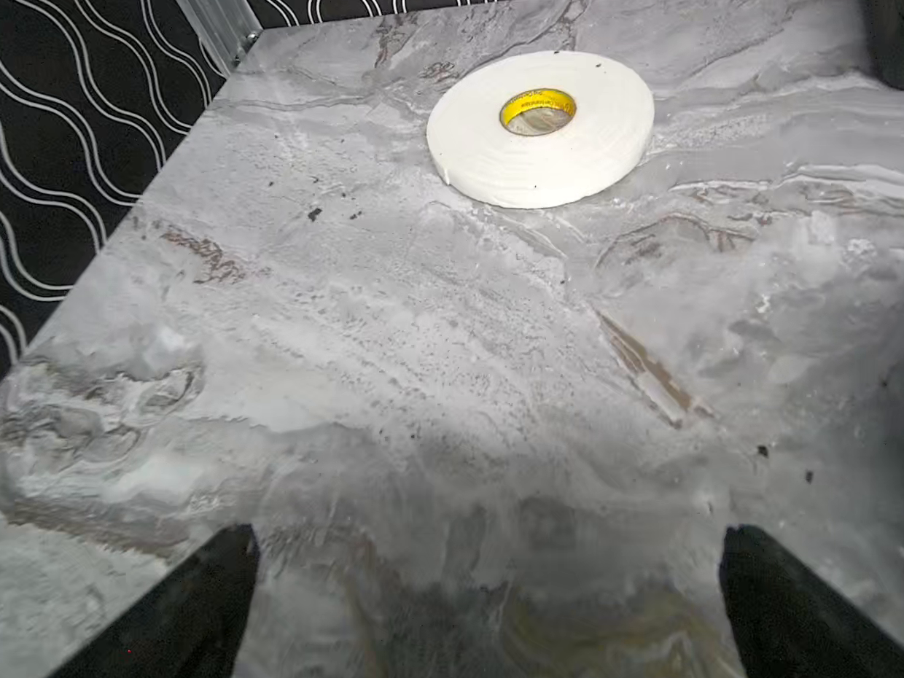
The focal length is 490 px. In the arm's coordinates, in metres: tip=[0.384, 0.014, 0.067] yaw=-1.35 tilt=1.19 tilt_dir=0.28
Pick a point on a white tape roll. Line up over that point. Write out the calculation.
White tape roll: at (538, 127)
Going straight down, the gripper lands at: (522, 616)
Error right in the picture ≈ 0.018 m
Error up in the picture ≈ 0.217 m
Picture right, in the arm's axes = (cos(yaw), sin(yaw)) = (cos(-1.35), sin(-1.35)) = (0.219, -0.976)
Picture up, in the arm's axes = (-sin(yaw), cos(yaw)) = (0.976, 0.219)
Move = error right × picture right + error up × picture up = 0.018 × (0.219, -0.976) + 0.217 × (0.976, 0.219) = (0.216, 0.030) m
Goal = tip + move = (0.384, 0.014) + (0.216, 0.030) = (0.600, 0.044) m
Length of the move = √(0.216² + 0.030²) = 0.218 m
Lined up already (within 0.02 m)? 0.218 ≥ 0.02, so no
